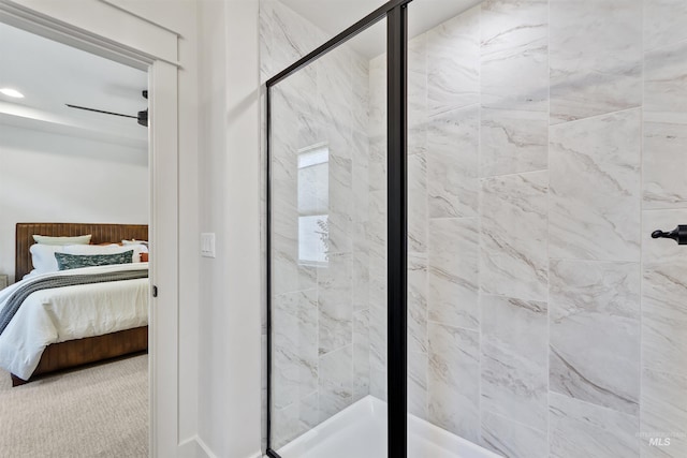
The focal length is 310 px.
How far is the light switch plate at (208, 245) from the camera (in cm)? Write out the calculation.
Opposite edges: (208, 232), (208, 257)
Actual span ≈ 11.6 cm
Apparent span = 257 - 232 = 25 px
Distance = focal length * actual span / apparent span = 310 * 11.6 / 25 = 143.8 cm
